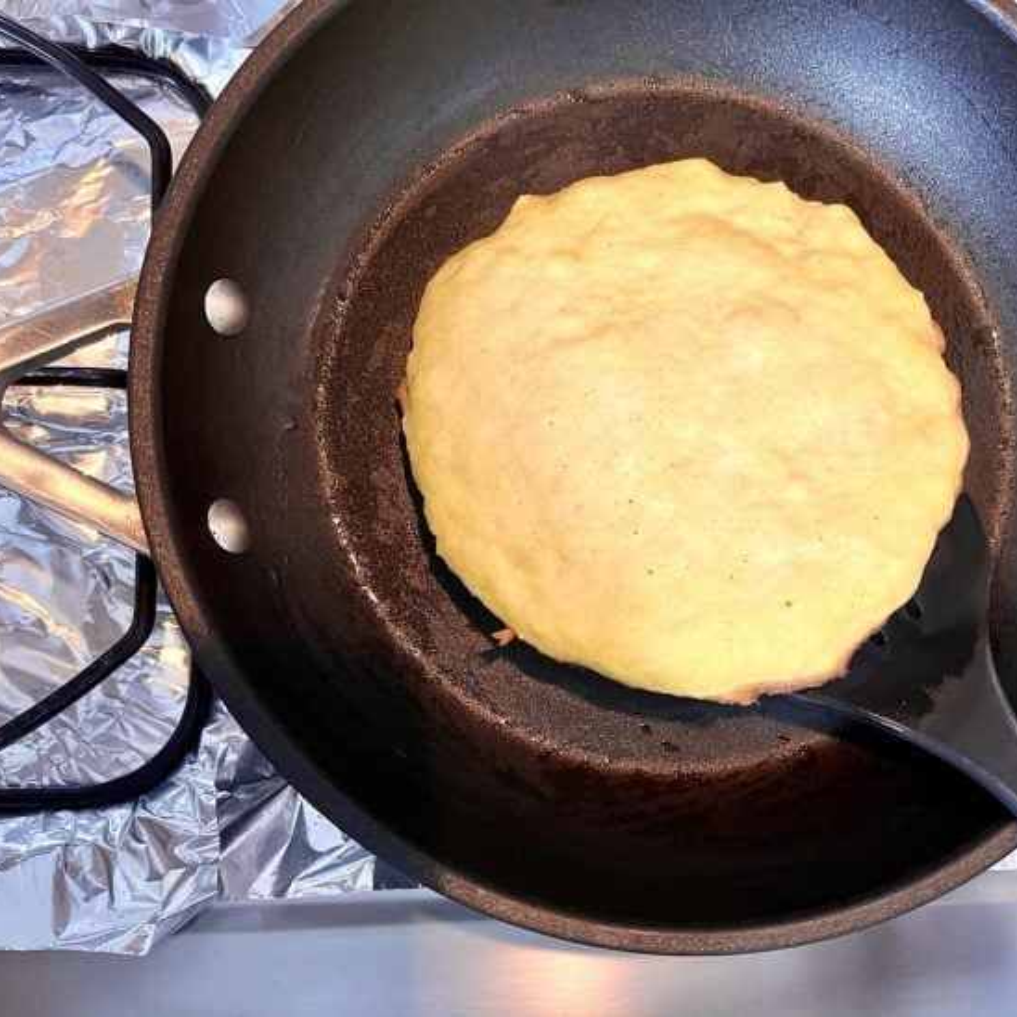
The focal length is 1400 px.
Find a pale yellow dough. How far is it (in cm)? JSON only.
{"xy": [683, 427], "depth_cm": 34.6}
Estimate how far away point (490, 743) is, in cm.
37.2
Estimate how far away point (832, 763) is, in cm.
37.3
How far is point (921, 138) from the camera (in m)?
0.392
